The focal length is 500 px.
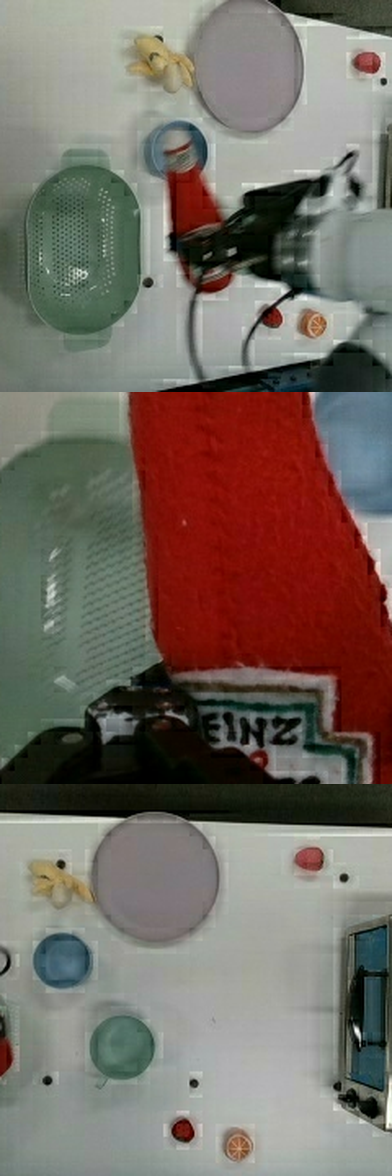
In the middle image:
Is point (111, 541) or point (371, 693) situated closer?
point (371, 693)

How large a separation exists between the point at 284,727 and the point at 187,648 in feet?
0.100

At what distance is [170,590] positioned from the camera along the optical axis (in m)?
0.125

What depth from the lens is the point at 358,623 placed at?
0.125 m

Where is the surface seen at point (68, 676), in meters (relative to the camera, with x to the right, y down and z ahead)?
(-0.090, 0.062, 0.351)

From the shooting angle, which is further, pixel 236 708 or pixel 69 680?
pixel 69 680

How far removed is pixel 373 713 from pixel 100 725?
66 millimetres

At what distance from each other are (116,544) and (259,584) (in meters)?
0.248

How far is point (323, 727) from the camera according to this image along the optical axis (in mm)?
126

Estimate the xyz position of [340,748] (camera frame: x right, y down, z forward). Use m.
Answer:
(0.035, 0.039, 0.127)

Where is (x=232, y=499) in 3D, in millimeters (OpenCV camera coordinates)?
(9, -22, 124)

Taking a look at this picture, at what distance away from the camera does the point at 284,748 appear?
4.96 inches

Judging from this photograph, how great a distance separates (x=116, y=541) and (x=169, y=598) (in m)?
0.243

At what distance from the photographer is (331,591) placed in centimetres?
12.5

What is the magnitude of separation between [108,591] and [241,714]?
0.801 ft

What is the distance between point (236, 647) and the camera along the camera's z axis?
0.411 feet

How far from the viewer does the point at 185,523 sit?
123mm

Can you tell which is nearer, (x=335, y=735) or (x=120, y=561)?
(x=335, y=735)

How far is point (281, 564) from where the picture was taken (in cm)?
12.5

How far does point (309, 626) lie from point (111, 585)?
0.248 metres

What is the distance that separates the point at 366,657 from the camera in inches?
4.96
